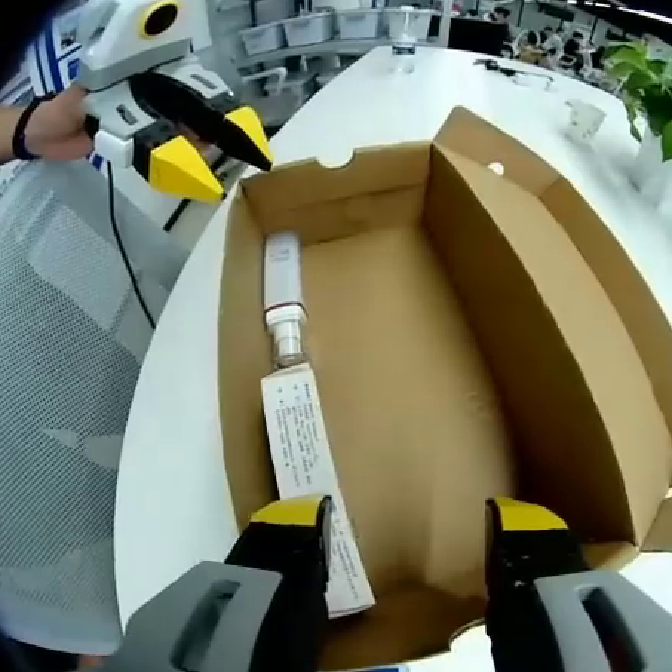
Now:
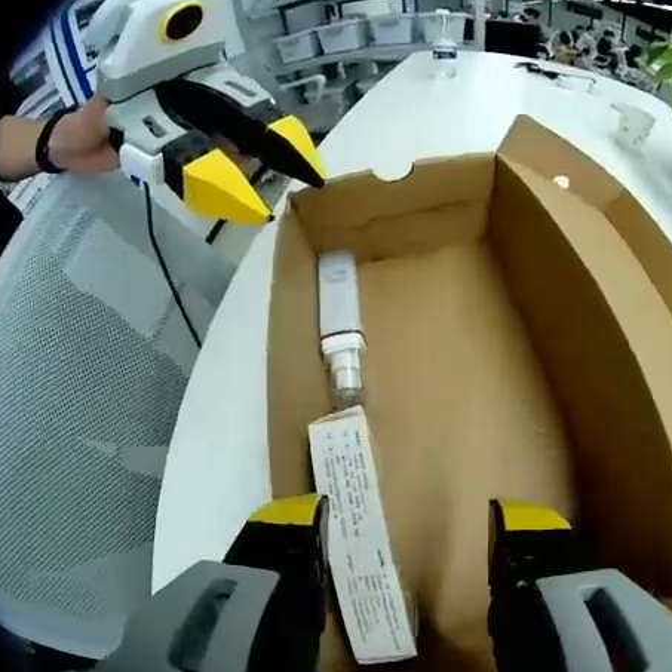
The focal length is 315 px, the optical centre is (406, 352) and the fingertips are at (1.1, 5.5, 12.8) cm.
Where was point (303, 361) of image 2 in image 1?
[249, 328]
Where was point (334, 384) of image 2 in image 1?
[277, 353]
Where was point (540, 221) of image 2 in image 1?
[469, 204]
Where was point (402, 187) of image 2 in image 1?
[344, 173]
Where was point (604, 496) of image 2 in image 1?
[542, 457]
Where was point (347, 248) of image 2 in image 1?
[292, 230]
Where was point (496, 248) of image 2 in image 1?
[432, 230]
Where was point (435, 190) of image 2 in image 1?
[374, 176]
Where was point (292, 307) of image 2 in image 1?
[240, 283]
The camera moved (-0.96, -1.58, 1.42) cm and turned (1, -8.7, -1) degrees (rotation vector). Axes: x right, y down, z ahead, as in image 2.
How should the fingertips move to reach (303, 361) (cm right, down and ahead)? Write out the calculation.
Same point in image 1: (249, 328)
Lens distortion: too large to triangulate
Depth ≈ 16.7 cm
Right of the camera ≈ -5.7 cm
Down from the camera ≈ 0.5 cm
From the fingertips = (right, down, depth) - fingertips = (-5.7, 0.5, 16.7) - (1.1, 5.5, 12.8) = (-6.8, -5.0, 3.9) cm
Between the fingers? no
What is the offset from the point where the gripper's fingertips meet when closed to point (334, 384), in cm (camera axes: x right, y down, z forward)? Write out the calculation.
Same point in image 1: (277, 353)
Lens distortion: small
With the camera's turn undone = (277, 353) rotated by (-1, 8.7, 1) degrees = (330, 357)
Parallax in y = 357 - 384 = -27 px
Pixels from centre = 357 - 352 = 5 px
Depth = (focal length * move down - pixels from centre * move ahead) / parallax = (315 * (-1.58) - 5 * 1.42) / (-27) = (-497.7 - 7.1) / (-27) = -504.8 / (-27) = 18.7 cm
Right of the camera = (x - centre x) * depth / focal length = (334 - 406) * 18.7 / 315 = -4.3 cm
Down from the camera = (y - centre y) * depth / focal length = (384 - 352) * 18.7 / 315 = 1.9 cm
From the fingertips = (right, down, depth) - fingertips = (-4.3, 1.9, 18.7) - (1.1, 5.5, 12.8) = (-5.4, -3.6, 5.9) cm
Between the fingers? no
